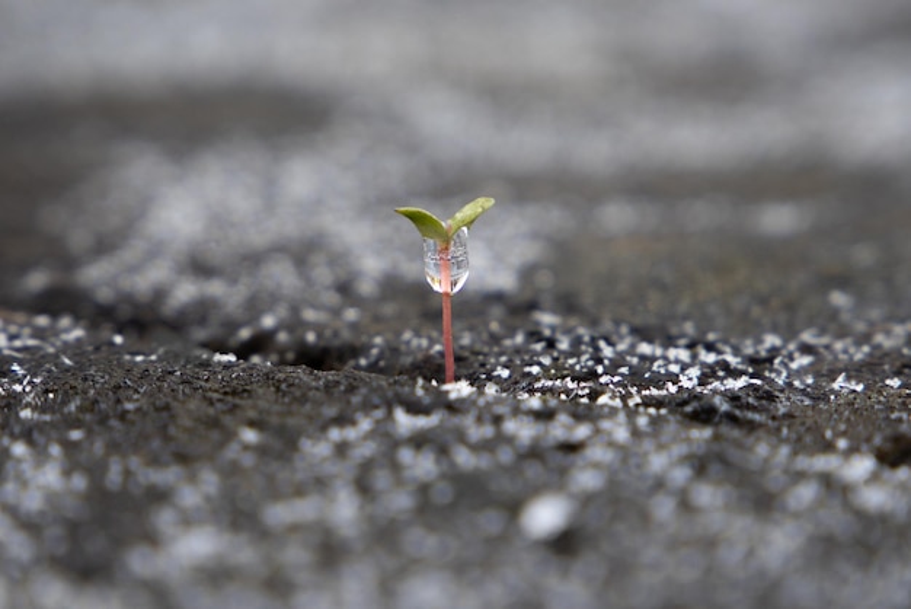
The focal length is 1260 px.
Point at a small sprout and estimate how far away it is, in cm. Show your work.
Pixel: (447, 260)
Edges: (447, 382), (456, 211)
Apparent size = sqrt((456 - 447)^2 + (382 - 211)^2) = 171 px
Actual size ≈ 1.9 cm
Distance = focal length * actual size / apparent size = 1260 * 1.9 / 171 = 14.0 cm
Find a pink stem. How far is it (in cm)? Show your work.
Pixel: (447, 315)
Edges: (444, 248), (450, 382)
Apparent size = sqrt((450 - 444)^2 + (382 - 248)^2) = 134 px
Actual size ≈ 1.5 cm
Distance = focal length * actual size / apparent size = 1260 * 1.5 / 134 = 14.1 cm
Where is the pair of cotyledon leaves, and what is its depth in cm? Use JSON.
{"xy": [450, 225], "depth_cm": 13.8}
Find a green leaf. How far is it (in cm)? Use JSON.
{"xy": [425, 223], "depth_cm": 13.7}
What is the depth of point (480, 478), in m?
0.12
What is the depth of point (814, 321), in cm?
17.4
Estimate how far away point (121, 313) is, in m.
0.18
